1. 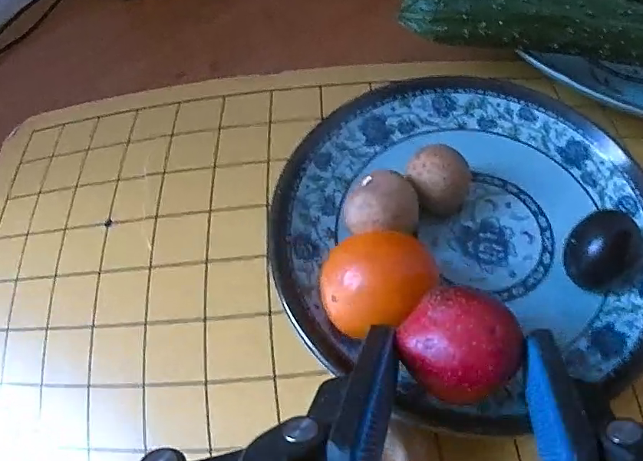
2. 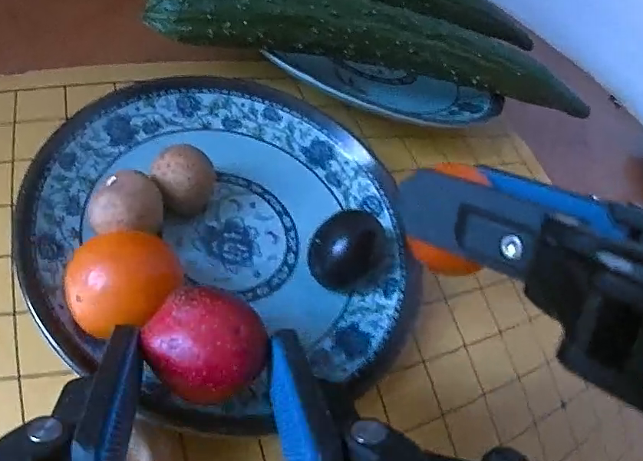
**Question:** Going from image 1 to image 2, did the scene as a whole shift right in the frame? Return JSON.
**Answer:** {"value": "no"}

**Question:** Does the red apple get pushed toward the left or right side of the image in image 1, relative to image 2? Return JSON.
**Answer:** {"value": "right"}

